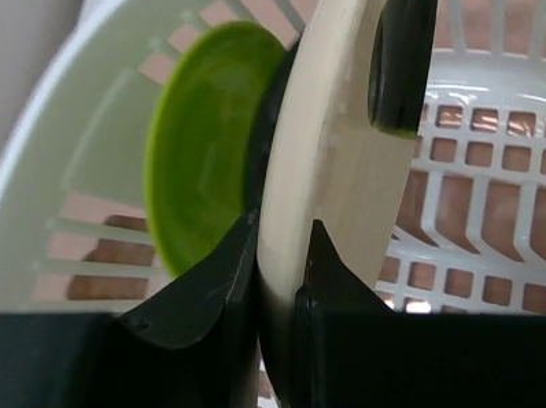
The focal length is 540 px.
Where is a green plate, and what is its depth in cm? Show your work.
Pixel: (217, 85)
Edge pixels: (169, 271), (235, 23)
Span in pixels = √((235 - 169)² + (271 - 23)²) = 257 px
Real span ≈ 12.6 cm
Distance = focal length · real span / span in pixels = 540 · 12.6 / 257 = 26.5 cm
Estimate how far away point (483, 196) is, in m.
0.282
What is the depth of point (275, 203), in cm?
9.9
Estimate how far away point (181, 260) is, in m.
0.255
